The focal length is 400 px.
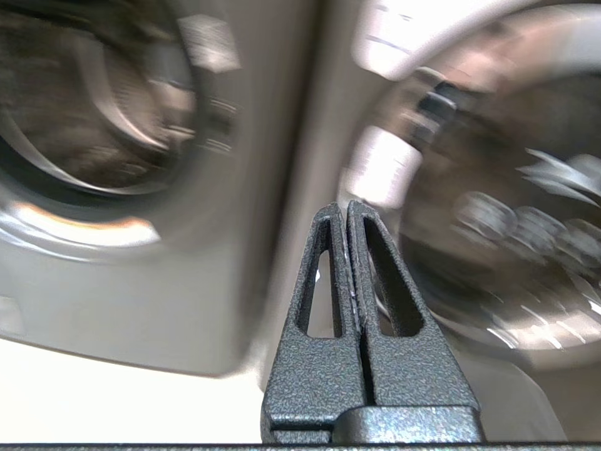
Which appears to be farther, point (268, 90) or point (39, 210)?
point (39, 210)

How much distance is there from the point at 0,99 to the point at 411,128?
2.576 feet

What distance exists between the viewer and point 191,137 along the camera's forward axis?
64.7 centimetres

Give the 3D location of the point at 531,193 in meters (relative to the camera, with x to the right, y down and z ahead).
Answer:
(0.322, -0.045, 0.560)

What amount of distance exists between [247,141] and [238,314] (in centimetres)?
37.0

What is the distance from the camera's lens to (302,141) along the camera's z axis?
23.80 inches

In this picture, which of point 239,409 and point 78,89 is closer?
point 239,409

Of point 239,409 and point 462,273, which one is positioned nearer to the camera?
point 462,273

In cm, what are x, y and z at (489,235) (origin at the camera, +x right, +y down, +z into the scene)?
(28.1, 1.4, 60.2)

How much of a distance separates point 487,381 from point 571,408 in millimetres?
203

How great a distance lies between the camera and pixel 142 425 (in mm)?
818

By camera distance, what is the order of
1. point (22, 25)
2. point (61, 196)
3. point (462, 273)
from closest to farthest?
point (462, 273)
point (61, 196)
point (22, 25)

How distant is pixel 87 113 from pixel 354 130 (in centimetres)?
86.4

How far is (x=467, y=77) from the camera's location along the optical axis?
493 millimetres

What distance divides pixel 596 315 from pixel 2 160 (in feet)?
3.41

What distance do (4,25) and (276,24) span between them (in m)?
0.73

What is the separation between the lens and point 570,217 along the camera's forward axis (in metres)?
0.57

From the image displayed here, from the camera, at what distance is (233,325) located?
83.4 cm

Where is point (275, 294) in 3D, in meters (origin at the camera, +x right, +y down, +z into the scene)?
(-0.045, 0.127, 0.761)

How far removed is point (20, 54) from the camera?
3.122 feet

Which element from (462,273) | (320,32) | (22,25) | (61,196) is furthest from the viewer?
(22,25)

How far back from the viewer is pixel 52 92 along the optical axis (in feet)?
3.36

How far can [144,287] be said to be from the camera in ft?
2.56
